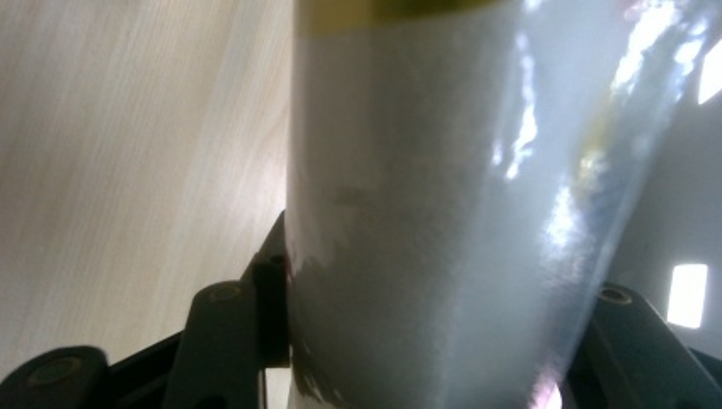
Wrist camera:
**Question:** Would you say the surface at <256, 80> or the surface at <82, 316> is farther from the camera?
[A] the surface at <82, 316> [B] the surface at <256, 80>
**Answer:** [B]

**Question:** Checking: how far is the surface at <227, 31> from my camera right now?
[A] 8 cm [B] 34 cm [C] 13 cm [D] 21 cm
**Answer:** [D]

**Question:** Estimate how far from the lens the surface at <205, 273> is.
[A] 23 cm [B] 107 cm [C] 11 cm [D] 50 cm
**Answer:** [A]

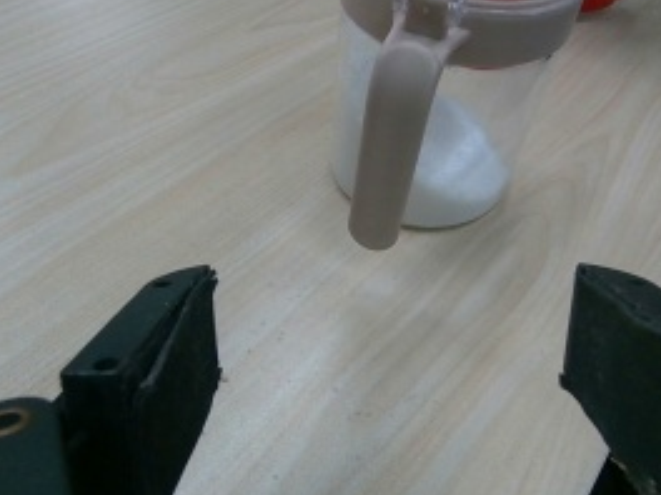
**Question:** Would you say the surface at <214, 226> or the surface at <394, 431> is farther from the camera?
[A] the surface at <394, 431> [B] the surface at <214, 226>
**Answer:** [B]

**Question:** Checking: how far is the surface at <414, 131> from my camera right now?
[A] 4 cm [B] 15 cm [C] 2 cm [D] 8 cm
**Answer:** [B]

**Question:** Estimate how far from the lens the surface at <324, 398> is.
[A] 17 cm [B] 9 cm
**Answer:** [A]

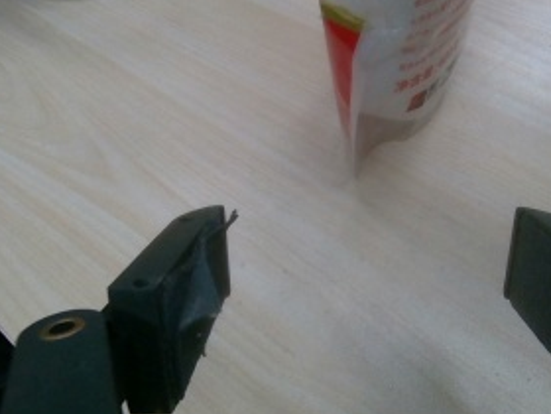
**Question:** Would you say the surface at <428, 182> or the surface at <437, 336> is farther from the camera?
[A] the surface at <437, 336> [B] the surface at <428, 182>
**Answer:** [B]

**Question:** Checking: how far is the surface at <176, 294> from my camera right now?
[A] 5 cm [B] 7 cm [C] 11 cm
**Answer:** [B]

**Question:** Estimate how far from the lens the surface at <445, 81> is.
[A] 36 cm [B] 17 cm [C] 25 cm
**Answer:** [B]

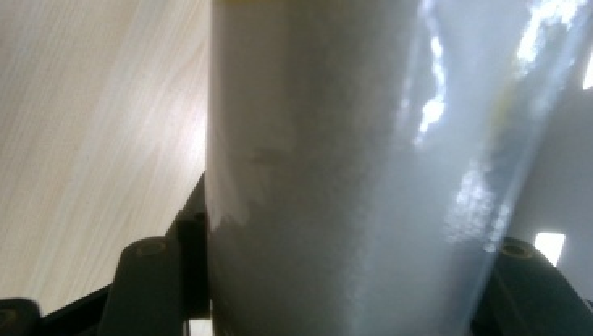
**Question:** Would you say the surface at <506, 268> or the surface at <99, 196> is farther from the camera?
[A] the surface at <506, 268> [B] the surface at <99, 196>
**Answer:** [B]

**Question:** Checking: how far is the surface at <128, 204> from my camera right now?
[A] 50 cm [B] 24 cm [C] 106 cm
**Answer:** [B]

**Question:** Estimate how far from the lens the surface at <25, 97> is.
[A] 24 cm [B] 15 cm [C] 10 cm
**Answer:** [B]

